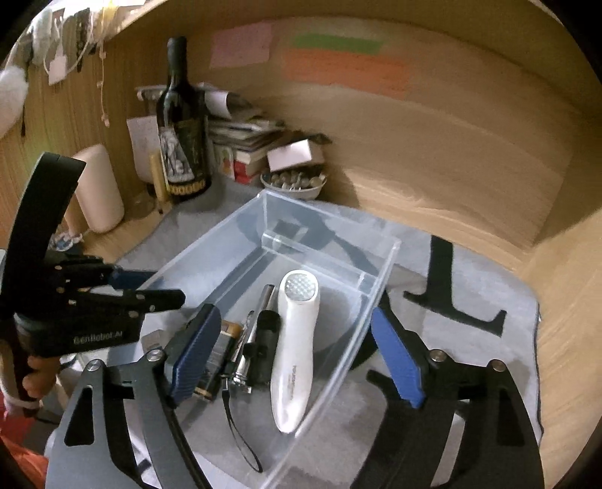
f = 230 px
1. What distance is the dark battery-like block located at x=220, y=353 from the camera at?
0.182 metres.
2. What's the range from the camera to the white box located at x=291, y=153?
0.335 metres.
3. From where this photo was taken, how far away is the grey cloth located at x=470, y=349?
0.195 metres.
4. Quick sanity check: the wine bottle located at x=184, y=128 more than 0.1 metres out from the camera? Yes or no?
Yes.
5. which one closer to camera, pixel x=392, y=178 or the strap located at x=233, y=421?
The strap located at x=233, y=421.
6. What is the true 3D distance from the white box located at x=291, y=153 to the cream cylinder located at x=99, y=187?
0.331 metres.
